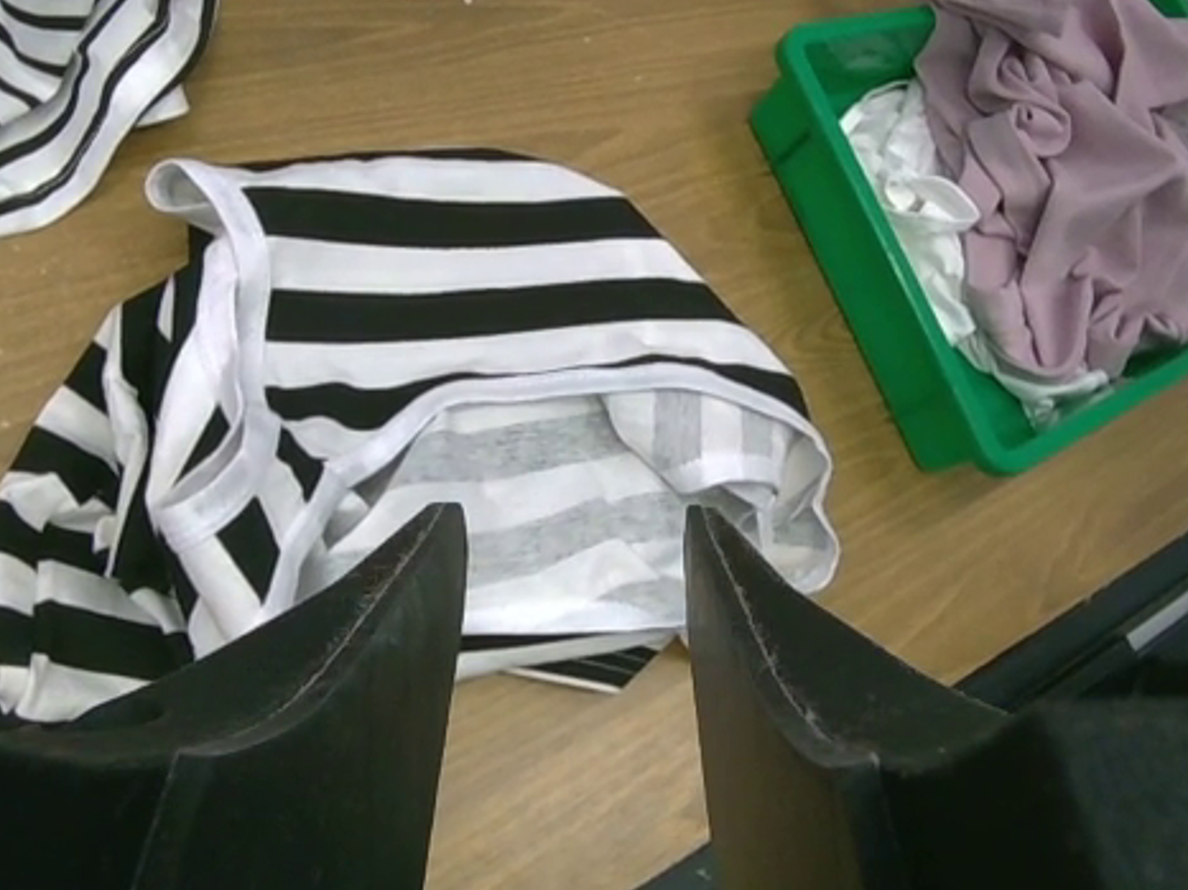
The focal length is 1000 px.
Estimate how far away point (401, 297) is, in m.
0.38
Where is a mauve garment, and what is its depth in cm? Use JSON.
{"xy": [1110, 133], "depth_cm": 57.3}
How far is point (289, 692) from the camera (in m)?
0.08
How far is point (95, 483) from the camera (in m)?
0.35
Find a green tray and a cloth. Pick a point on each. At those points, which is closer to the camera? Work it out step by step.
Green tray: pixel (957, 416), depth ≈ 47.5 cm
Cloth: pixel (386, 337), depth ≈ 37.8 cm
Depths: 37.8 < 47.5
Closer: cloth
